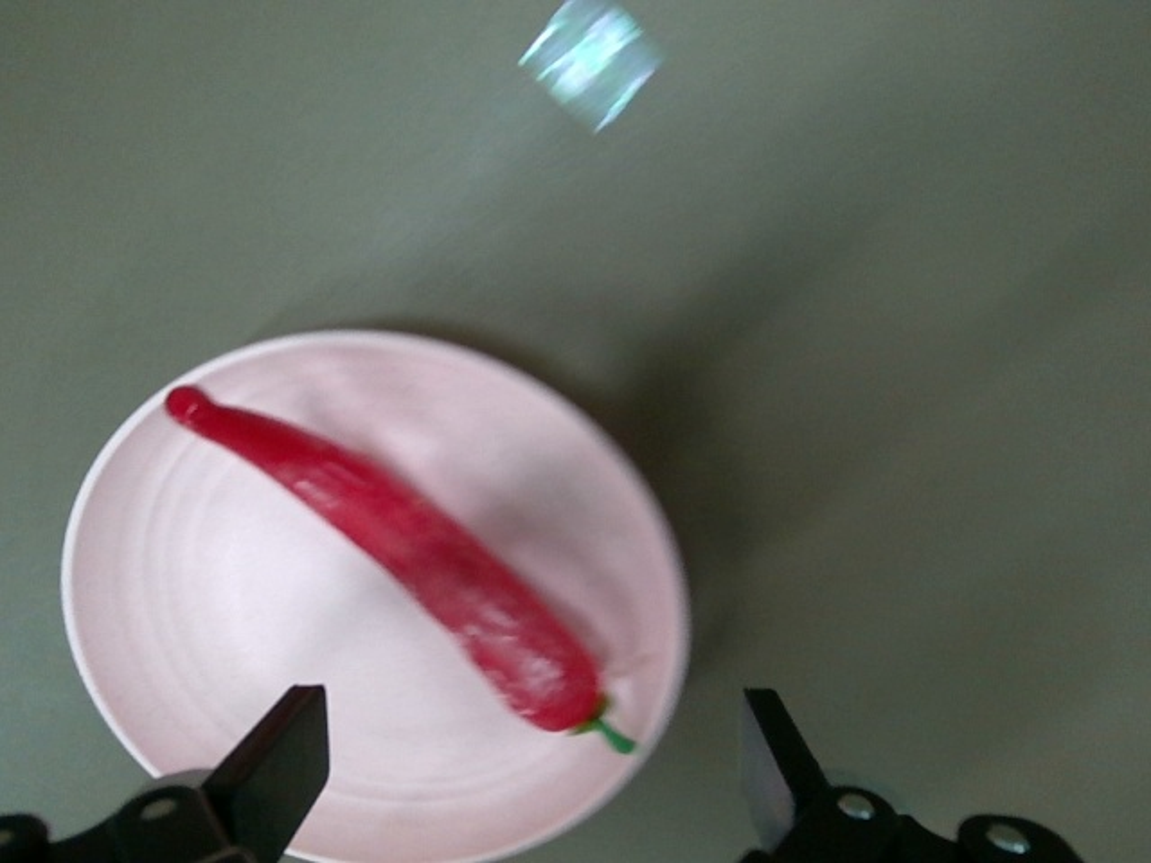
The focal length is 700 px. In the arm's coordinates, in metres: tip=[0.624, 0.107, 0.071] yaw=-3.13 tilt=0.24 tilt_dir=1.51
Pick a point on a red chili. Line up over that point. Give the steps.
Red chili: at (526, 651)
Going straight down, the gripper lands at: (553, 557)
Offset right in the picture ≈ -0.008 m
Offset up in the picture ≈ -0.023 m
Picture right, in the arm's axes = (cos(yaw), sin(yaw)) = (cos(-3.13), sin(-3.13)) = (-1.000, -0.012)
Picture up, in the arm's axes = (-sin(yaw), cos(yaw)) = (0.012, -1.000)
Move = offset right * picture right + offset up * picture up = -0.008 * (-1.000, -0.012) + (-0.023) * (0.012, -1.000) = (0.008, 0.023) m
New position = tip + move = (0.624, 0.107) + (0.008, 0.023) = (0.632, 0.130) m
Distance to move = sqrt(0.008^2 + 0.023^2) = 0.024 m
Already lined up (within 0.02 m)? 0.024 >= 0.02, so no
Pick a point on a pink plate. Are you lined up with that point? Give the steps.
Pink plate: at (213, 597)
Going straight down, the gripper lands at: (553, 557)
Offset right in the picture ≈ -0.118 m
Offset up in the picture ≈ -0.016 m
Picture right, in the arm's axes = (cos(yaw), sin(yaw)) = (cos(-3.13), sin(-3.13)) = (-1.000, -0.012)
Picture up, in the arm's axes = (-sin(yaw), cos(yaw)) = (0.012, -1.000)
Move = offset right * picture right + offset up * picture up = -0.118 * (-1.000, -0.012) + (-0.016) * (0.012, -1.000) = (0.118, 0.017) m
New position = tip + move = (0.624, 0.107) + (0.118, 0.017) = (0.742, 0.124) m
Distance to move = sqrt(0.118^2 + 0.017^2) = 0.119 m
Lined up (within 0.02 m)? 0.119 >= 0.02, so no
